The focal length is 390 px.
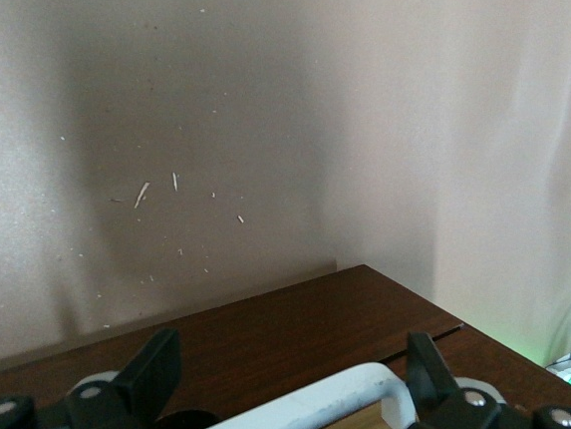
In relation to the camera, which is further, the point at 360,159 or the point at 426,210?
the point at 426,210

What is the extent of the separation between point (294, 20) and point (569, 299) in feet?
1.593

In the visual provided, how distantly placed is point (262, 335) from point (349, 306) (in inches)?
2.42

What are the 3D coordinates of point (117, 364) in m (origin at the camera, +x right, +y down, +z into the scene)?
(-0.091, 0.081, 0.211)

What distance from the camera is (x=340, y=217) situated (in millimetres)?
299

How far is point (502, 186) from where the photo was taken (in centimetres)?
37.0

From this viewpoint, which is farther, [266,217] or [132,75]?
[266,217]

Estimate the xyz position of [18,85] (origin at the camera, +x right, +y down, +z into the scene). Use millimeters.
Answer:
(-135, -66, 200)

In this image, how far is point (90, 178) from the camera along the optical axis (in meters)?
0.223

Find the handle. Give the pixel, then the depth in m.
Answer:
(317, 413), 0.140 m

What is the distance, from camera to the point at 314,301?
26.0 centimetres

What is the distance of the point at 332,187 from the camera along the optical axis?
290mm

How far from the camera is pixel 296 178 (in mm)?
276

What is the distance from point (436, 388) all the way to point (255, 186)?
0.181 m

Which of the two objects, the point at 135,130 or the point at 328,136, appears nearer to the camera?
the point at 135,130

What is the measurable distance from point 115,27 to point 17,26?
1.73 inches

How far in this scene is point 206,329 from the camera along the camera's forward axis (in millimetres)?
237

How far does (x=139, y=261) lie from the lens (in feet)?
0.801
